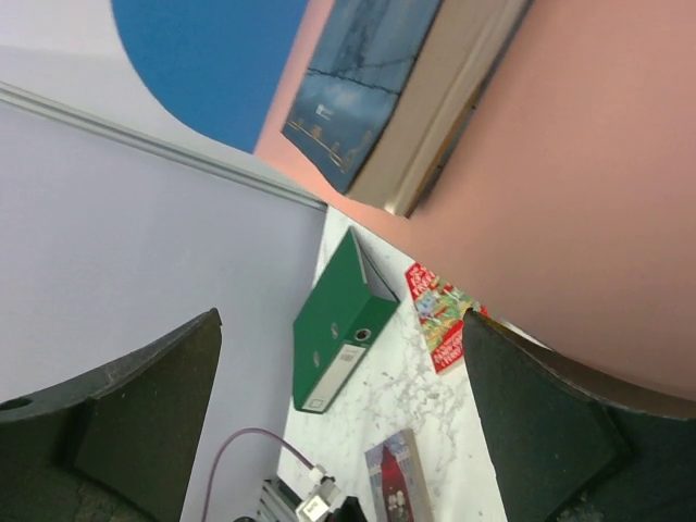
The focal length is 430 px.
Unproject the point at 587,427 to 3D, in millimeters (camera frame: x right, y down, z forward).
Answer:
(42, 29, 72)

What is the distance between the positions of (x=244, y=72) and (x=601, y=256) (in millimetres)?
309

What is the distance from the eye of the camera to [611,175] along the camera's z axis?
4.17 inches

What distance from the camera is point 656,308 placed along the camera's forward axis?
9.1cm

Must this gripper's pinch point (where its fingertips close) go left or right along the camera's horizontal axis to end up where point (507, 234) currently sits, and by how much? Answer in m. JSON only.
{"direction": "right", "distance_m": 0.051}

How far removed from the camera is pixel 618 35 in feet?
0.369

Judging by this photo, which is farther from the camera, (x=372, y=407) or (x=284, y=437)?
(x=284, y=437)

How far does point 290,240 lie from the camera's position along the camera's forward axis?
3.692ft

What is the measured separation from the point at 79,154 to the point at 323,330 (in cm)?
61.5

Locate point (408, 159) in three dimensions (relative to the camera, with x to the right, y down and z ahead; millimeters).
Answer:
(22, -36, 149)

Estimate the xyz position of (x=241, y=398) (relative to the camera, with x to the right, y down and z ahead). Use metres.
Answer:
(-0.257, 0.337, 1.047)

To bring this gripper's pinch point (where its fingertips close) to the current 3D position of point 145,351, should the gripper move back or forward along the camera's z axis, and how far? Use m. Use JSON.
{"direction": "back", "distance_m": 0.042}

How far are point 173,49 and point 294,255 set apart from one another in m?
0.831

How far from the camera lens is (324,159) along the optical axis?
186 mm

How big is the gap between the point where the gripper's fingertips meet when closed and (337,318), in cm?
69.9

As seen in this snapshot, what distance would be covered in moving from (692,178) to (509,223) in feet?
0.150

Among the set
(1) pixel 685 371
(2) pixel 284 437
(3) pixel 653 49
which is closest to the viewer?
(1) pixel 685 371

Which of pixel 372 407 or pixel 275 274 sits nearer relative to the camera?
pixel 372 407

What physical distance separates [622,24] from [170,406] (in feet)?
0.506

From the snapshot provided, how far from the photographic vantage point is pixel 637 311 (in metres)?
0.094

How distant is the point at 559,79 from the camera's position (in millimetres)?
125

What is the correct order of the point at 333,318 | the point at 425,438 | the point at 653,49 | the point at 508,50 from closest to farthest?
the point at 653,49, the point at 508,50, the point at 425,438, the point at 333,318

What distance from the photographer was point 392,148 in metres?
0.151

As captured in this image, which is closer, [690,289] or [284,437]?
[690,289]

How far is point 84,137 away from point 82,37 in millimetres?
321

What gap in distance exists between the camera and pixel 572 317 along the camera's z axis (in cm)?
10.6

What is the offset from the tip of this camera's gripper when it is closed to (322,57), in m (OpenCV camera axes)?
(-0.011, -0.132, 0.081)
